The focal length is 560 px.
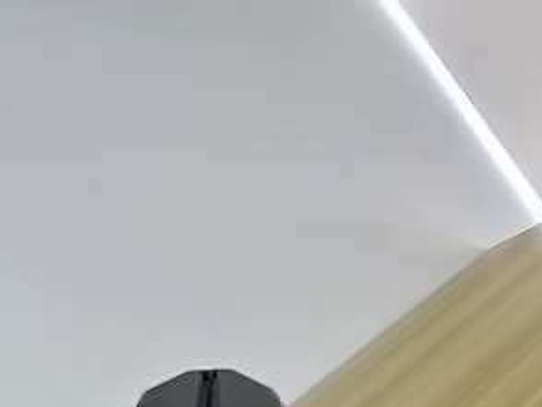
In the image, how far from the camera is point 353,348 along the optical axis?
30.32 inches

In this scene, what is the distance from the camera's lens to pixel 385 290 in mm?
816

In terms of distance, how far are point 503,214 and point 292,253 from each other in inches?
14.12

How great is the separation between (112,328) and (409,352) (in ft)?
1.157

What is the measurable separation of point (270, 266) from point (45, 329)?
12.00 inches

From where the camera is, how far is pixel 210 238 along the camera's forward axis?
740mm

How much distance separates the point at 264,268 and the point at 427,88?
1.314 feet

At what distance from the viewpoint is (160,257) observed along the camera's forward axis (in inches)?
27.70

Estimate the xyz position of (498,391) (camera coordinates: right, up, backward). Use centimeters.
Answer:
(17.3, -14.3, -43.2)

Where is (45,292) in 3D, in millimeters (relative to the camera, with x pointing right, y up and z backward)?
(-262, -100, -623)

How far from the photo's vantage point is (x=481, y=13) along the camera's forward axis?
0.903m

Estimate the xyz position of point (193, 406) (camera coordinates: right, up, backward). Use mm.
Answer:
(-10, -28, -74)

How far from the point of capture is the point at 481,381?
1.526 feet

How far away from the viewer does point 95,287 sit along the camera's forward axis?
2.144 feet

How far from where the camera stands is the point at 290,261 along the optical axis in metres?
0.776

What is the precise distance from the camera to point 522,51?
0.883 m
